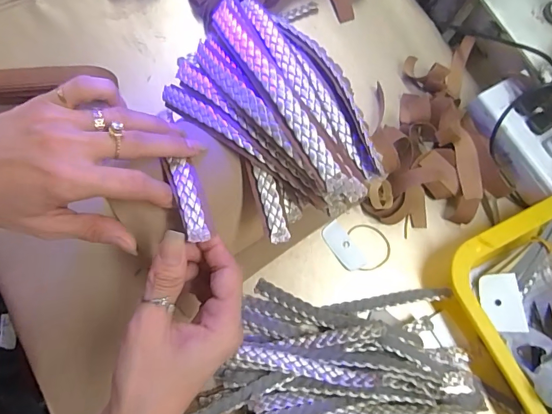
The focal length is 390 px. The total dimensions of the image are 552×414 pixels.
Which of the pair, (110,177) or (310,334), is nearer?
(110,177)

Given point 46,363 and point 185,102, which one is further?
point 46,363

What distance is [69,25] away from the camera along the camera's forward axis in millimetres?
433

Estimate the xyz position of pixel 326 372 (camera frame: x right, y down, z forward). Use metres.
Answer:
(0.040, 0.131, 0.314)

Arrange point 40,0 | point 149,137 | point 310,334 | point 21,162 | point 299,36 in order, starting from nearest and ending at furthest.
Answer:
point 21,162, point 149,137, point 299,36, point 310,334, point 40,0

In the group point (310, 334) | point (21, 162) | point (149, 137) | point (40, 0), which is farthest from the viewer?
point (40, 0)

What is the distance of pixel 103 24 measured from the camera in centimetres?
43.3

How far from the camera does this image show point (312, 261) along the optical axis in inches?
15.03

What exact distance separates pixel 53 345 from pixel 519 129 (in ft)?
1.607

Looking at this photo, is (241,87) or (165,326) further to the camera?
(241,87)

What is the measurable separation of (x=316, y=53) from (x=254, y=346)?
0.234 m

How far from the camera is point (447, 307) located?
376 mm

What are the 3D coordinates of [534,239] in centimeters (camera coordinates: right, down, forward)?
(23.7, 3.0, 37.0)

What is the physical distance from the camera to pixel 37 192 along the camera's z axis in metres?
0.220

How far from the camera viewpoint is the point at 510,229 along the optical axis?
0.363 meters

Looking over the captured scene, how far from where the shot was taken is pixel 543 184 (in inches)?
15.33

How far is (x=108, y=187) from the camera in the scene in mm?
228

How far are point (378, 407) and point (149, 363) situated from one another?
195 millimetres

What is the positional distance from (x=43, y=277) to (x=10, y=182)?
18.5 centimetres

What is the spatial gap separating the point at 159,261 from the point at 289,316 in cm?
16.3

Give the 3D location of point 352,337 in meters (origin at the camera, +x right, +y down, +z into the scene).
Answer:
(0.064, 0.108, 0.329)

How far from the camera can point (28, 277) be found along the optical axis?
0.366 m
